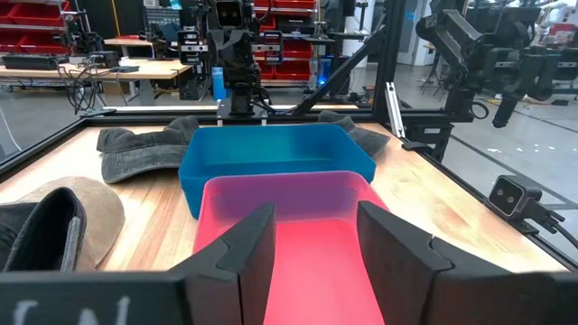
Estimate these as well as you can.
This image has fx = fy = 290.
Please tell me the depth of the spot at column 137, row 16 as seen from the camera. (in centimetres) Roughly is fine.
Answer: about 327 centimetres
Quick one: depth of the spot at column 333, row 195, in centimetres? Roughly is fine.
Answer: about 38 centimetres
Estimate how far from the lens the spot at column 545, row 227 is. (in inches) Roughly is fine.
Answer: about 14 inches
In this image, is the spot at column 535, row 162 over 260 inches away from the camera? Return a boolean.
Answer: false
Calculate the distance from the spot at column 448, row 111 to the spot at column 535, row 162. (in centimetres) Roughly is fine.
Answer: about 267 centimetres
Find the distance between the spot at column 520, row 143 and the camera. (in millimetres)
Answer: about 3195 millimetres
